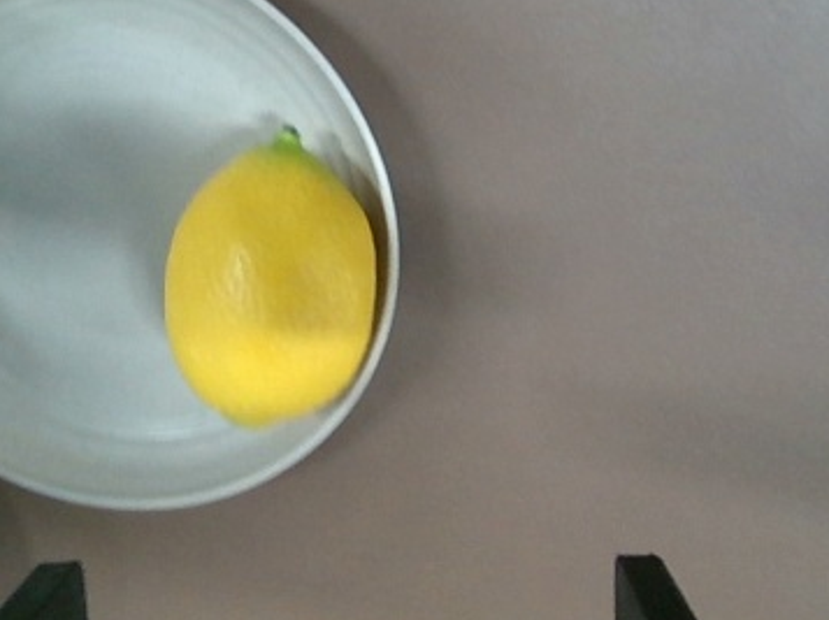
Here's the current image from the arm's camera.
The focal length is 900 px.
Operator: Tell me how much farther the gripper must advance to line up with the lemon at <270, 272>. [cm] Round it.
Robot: 10 centimeters
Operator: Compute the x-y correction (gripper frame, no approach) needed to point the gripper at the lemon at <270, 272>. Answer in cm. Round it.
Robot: 3 centimeters to the left, 4 centimeters up
